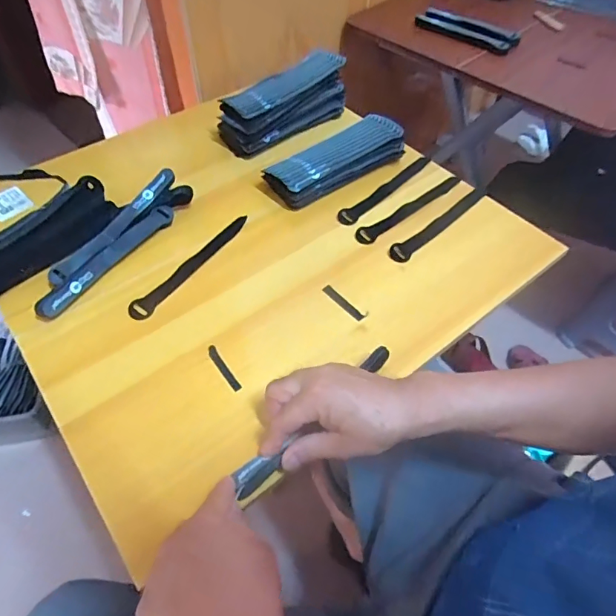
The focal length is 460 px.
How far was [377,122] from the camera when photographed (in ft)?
2.168

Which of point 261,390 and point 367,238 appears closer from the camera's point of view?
point 261,390

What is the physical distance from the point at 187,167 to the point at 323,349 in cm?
43.4

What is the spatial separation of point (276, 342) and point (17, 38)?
1.374 meters

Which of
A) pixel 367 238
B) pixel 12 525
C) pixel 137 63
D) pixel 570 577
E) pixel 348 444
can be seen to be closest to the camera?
pixel 570 577

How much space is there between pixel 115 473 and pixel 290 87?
1.830ft

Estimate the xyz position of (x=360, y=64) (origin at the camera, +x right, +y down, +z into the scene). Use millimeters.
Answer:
(175, -812, 1523)

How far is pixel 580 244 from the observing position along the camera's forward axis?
0.892 metres

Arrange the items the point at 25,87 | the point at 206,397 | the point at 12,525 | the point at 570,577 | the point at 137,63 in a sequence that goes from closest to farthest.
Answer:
the point at 570,577
the point at 206,397
the point at 137,63
the point at 12,525
the point at 25,87

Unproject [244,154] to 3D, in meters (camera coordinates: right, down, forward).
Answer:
(-0.096, -0.233, 0.692)

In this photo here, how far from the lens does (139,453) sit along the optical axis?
1.382ft

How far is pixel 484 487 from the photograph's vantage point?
0.457m

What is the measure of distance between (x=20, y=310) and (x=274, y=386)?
1.065 ft

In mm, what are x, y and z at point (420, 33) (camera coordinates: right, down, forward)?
(223, -544, 904)

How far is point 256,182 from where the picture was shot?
0.653 metres

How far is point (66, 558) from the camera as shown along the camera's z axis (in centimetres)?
95.9

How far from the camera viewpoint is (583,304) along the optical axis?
3.307ft

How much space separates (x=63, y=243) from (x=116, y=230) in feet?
0.217

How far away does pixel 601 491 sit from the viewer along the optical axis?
317 mm

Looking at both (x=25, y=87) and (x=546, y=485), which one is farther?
(x=25, y=87)

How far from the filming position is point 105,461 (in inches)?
16.26

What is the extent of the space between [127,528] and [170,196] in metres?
0.388

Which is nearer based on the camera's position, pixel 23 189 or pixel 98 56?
pixel 23 189
